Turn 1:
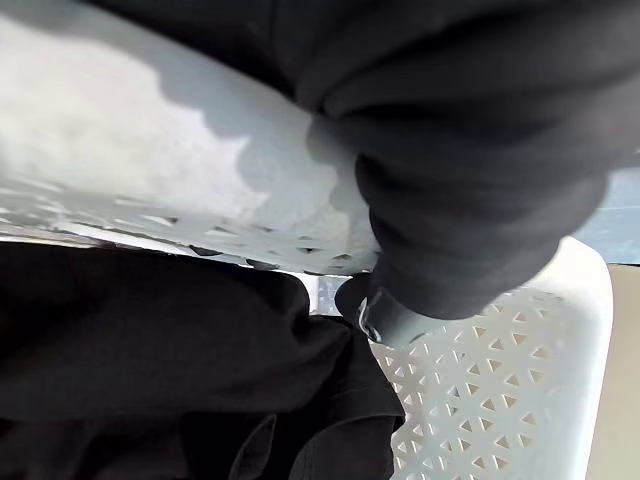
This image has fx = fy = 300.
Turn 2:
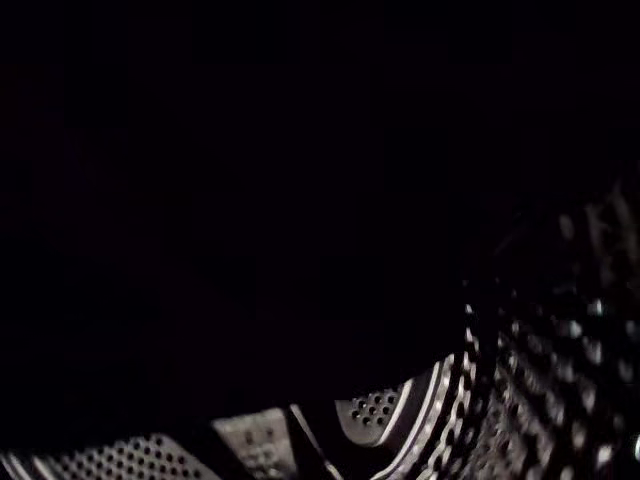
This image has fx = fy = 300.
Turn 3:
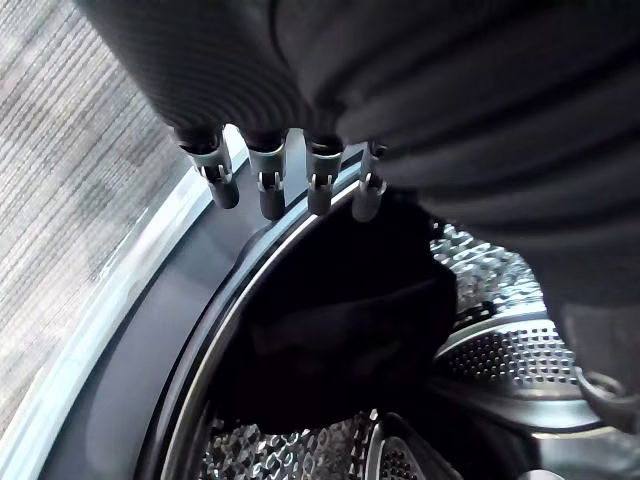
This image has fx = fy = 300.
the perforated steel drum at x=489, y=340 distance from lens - 0.493 metres
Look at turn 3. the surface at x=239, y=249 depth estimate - 0.224 metres
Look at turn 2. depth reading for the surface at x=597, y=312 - 0.129 metres
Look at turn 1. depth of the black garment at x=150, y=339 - 0.091 metres
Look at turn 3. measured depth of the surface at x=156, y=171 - 0.458 metres
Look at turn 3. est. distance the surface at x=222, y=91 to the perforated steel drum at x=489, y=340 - 0.543 metres
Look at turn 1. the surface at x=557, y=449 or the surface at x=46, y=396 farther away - The surface at x=557, y=449
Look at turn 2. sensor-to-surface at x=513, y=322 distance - 0.160 metres
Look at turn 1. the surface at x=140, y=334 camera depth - 0.090 metres
